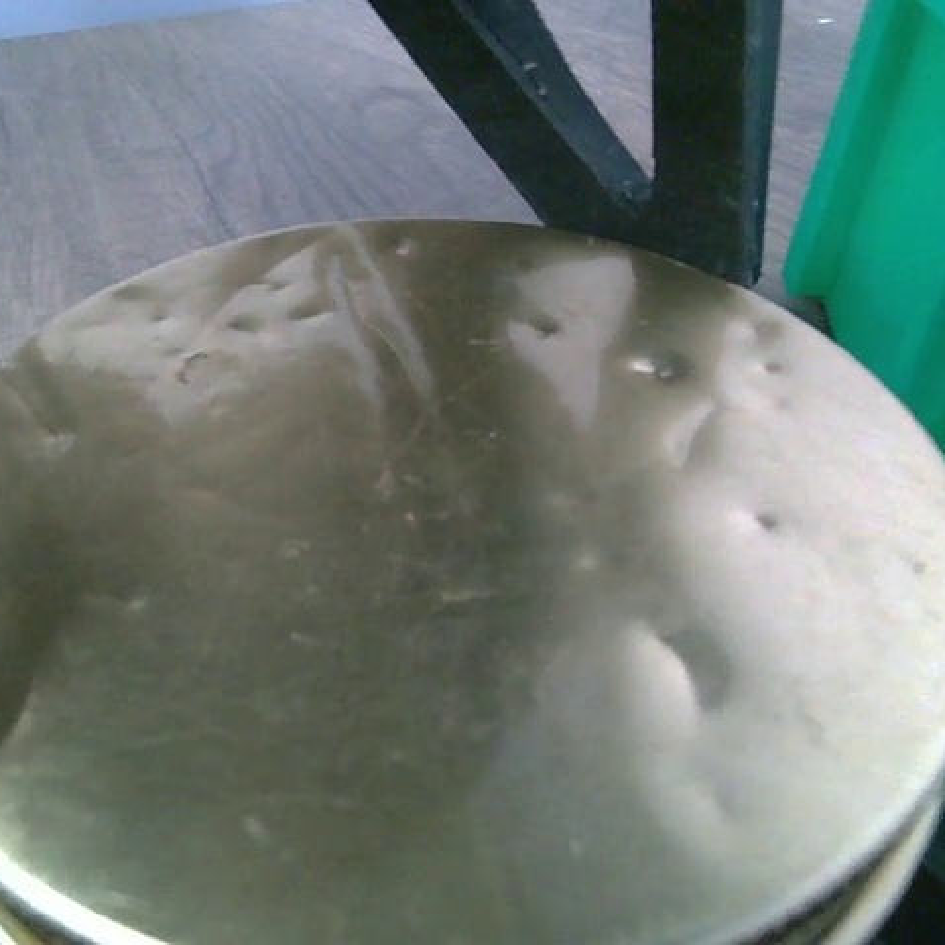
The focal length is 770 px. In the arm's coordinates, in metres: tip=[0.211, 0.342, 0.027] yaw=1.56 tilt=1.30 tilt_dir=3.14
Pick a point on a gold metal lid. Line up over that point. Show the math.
Gold metal lid: at (392, 581)
Spot straight below the gripper: (420, 749)
Error right in the image ≈ -0.001 m
Error up in the image ≈ -0.016 m, after correcting for the viewing angle (in raw pixels, the point is above the landing spot)
Image right, in the arm's axes = (cos(yaw), sin(yaw)) = (cos(1.56), sin(1.56)) = (0.011, 1.000)
Image up, in the arm's axes = (-sin(yaw), cos(yaw)) = (-1.000, 0.011)
Move = error right · image right + error up · image up = -0.001 · (0.011, 1.000) + (-0.016) · (-1.000, 0.011) = (0.016, -0.001) m
Goal = tip + move = (0.211, 0.342) + (0.016, -0.001) = (0.227, 0.341) m
Distance to move = √(0.016² + (-0.001)²) = 0.016 m
Already lined up (within 0.02 m)? 0.016 < 0.02, so yes
